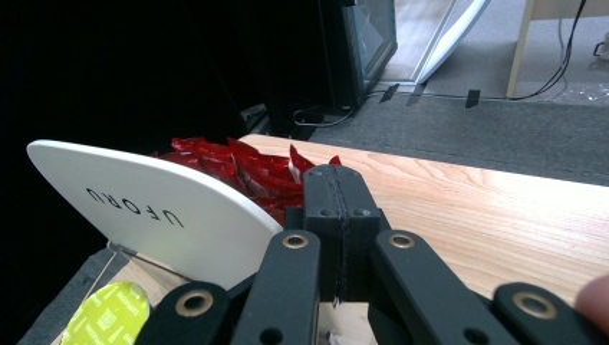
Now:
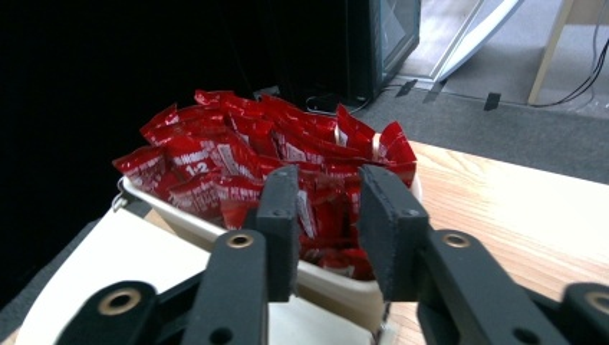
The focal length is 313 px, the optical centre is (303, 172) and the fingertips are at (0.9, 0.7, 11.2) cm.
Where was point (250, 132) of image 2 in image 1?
[220, 173]
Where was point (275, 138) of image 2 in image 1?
[242, 175]
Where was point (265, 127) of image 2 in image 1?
[230, 169]
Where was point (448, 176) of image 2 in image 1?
[416, 183]
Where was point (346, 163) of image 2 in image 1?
[296, 196]
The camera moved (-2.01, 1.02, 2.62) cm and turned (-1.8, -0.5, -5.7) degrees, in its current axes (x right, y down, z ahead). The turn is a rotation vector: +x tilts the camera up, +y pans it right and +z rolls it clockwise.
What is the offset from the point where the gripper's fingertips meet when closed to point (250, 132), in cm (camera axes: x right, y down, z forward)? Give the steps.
Match in image 1: (220, 173)
Lens distortion: small
With the camera's turn undone = (220, 173) rotated by (1.8, 0.5, 5.7) degrees = (224, 155)
Disparity in x = 224 − 250 = -26 px
Pixels from centre = 224 − 303 = -79 px
Depth = (focal length × move right − pixels from centre × move ahead) / disparity = (313 × (-2.01) − (-79) × 2.62) / (-26) = (-629.13 − (-206.98)) / (-26) = -422.15 / (-26) = 16.2 cm
Right of the camera = (x − centre x) × depth / focal length = (250 − 303) × 16.2 / 313 = -2.7 cm
Down from the camera = (y − centre y) × depth / focal length = (132 − 172) × 16.2 / 313 = -2.1 cm
Offset = (right, down, depth) − fingertips = (-2.7, -2.1, 16.2) − (0.9, 0.7, 11.2) = (-3.6, -2.8, 5.0) cm
Would closing now pinch that exact spot? no
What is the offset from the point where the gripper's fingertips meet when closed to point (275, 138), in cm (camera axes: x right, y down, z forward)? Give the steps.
Match in image 1: (242, 175)
Lens distortion: small
With the camera's turn undone = (242, 175) rotated by (1.8, 0.5, 5.7) degrees = (245, 159)
Disparity in x = 245 − 275 = -30 px
Pixels from centre = 245 − 303 = -58 px
Depth = (focal length × move right − pixels from centre × move ahead) / disparity = (313 × (-2.01) − (-58) × 2.62) / (-30) = (-629.13 − (-151.96)) / (-30) = -477.17 / (-30) = 15.9 cm
Right of the camera = (x − centre x) × depth / focal length = (275 − 303) × 15.9 / 313 = -1.4 cm
Down from the camera = (y − centre y) × depth / focal length = (138 − 172) × 15.9 / 313 = -1.7 cm
Offset = (right, down, depth) − fingertips = (-1.4, -1.7, 15.9) − (0.9, 0.7, 11.2) = (-2.3, -2.4, 4.7) cm
Would closing now pinch that exact spot? no
